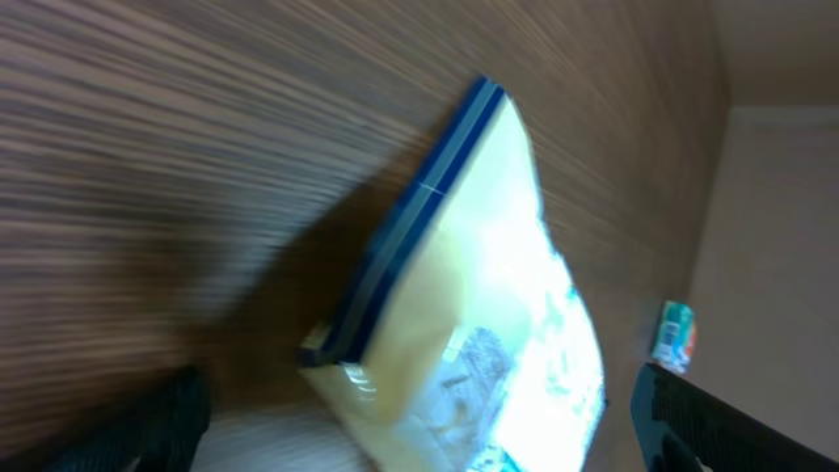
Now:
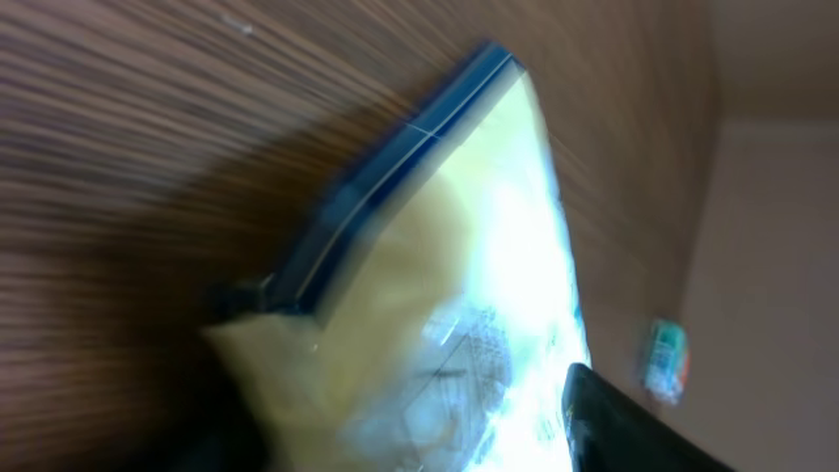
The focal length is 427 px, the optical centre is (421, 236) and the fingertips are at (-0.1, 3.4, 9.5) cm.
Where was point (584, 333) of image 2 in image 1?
[584, 307]
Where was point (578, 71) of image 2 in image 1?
[582, 89]
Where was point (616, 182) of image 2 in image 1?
[623, 181]
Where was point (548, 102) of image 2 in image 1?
[557, 122]
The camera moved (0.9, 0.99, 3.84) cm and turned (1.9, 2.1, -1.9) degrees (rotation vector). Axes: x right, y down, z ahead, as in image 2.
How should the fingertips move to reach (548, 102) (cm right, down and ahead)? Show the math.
In image 1: (557, 122)
Lens distortion: small
Without the rotation = (557, 122) rotated by (-1.9, -2.1, 1.9) degrees = (542, 142)
Disparity in y = 142 - 102 = 40 px
Pixels from centre = 142 - 236 = -94 px
Depth = (focal length * move down - pixels from centre * move ahead) / disparity = (427 * 0.99 - (-94) * 3.84) / 40 = (422.73 - (-360.96)) / 40 = 783.69 / 40 = 19.6 cm
Right of the camera = (x - centre x) * depth / focal length = (548 - 421) * 19.6 / 427 = 5.8 cm
Down from the camera = (y - centre y) * depth / focal length = (102 - 236) * 19.6 / 427 = -6.2 cm
From the fingertips = (right, down, depth) - fingertips = (5.8, -6.2, 19.6) - (-0.1, 3.4, 9.5) = (5.9, -9.6, 10.1) cm
Is that point where the fingertips would close? no
